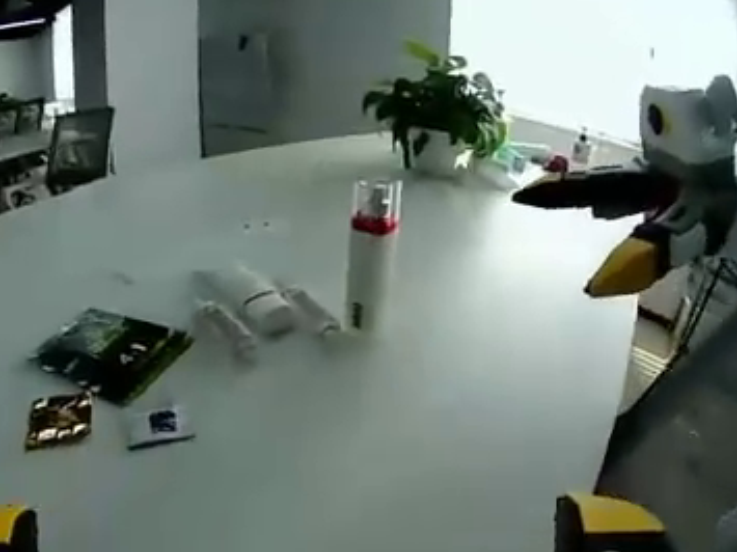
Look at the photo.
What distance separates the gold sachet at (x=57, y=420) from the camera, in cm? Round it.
29 cm
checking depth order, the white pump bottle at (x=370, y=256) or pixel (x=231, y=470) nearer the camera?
pixel (x=231, y=470)
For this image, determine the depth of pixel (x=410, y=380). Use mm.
404 mm
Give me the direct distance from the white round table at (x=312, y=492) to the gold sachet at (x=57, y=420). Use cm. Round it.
23 cm
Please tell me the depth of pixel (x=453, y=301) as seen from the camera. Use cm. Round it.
55 cm
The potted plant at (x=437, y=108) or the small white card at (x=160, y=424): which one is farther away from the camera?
the potted plant
